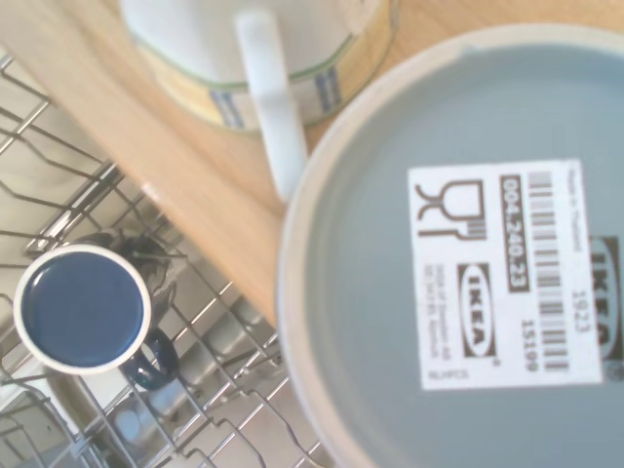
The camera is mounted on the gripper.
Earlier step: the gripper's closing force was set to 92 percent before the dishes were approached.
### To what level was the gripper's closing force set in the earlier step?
The gripper's closing force was set to 92 percent.

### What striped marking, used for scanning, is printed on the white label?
A barcode

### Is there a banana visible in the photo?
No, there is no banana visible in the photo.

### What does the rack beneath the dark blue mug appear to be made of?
Metal wire

### What's the range from the camera to the dark navy mug at (83, 310) (cm)? Number only.
37.6

